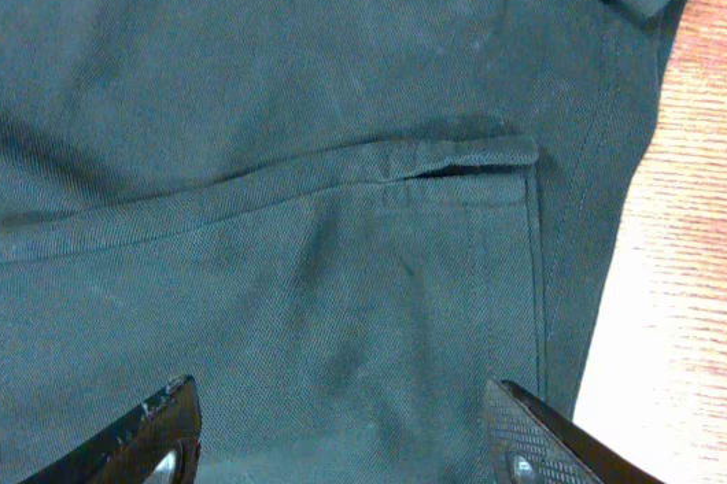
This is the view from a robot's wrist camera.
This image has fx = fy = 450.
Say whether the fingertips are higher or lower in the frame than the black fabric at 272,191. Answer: Lower.
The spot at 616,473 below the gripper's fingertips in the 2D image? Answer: Yes.
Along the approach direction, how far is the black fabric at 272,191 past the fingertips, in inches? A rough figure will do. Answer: 3 in.
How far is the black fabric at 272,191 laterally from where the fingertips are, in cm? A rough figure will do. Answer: 3 cm to the left.
